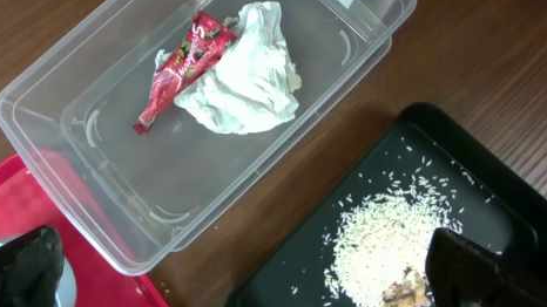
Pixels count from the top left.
Sighting down the gripper, is the red wrapper at (x=207, y=40) within 2 cm of that line?
nope
How far is the black tray at (x=514, y=224) laterally from where the fingertips are, in cm?
right: 25.8
Determine the axial distance between the fingertips and the black tray at (x=514, y=224). (in cm) Number only.
21.2
